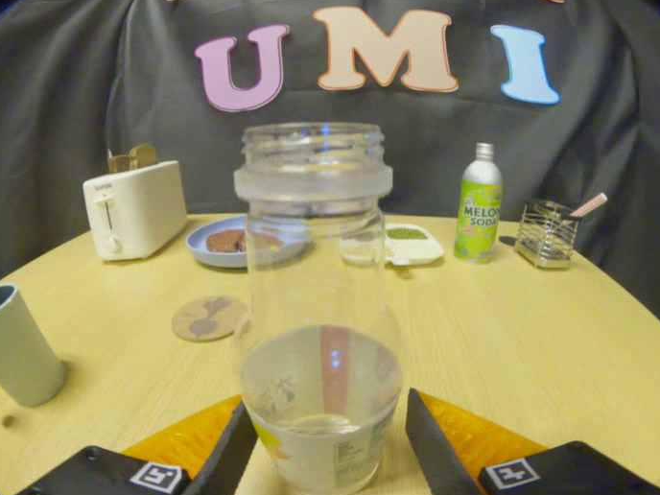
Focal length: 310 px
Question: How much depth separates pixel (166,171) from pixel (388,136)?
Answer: 19.1 centimetres

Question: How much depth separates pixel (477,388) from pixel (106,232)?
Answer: 24.4 centimetres

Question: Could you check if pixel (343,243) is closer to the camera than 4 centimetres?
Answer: no

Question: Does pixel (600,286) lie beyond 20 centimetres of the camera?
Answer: yes

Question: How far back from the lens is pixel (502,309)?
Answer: 31.3 centimetres

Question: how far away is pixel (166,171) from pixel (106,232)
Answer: 18.3 centimetres

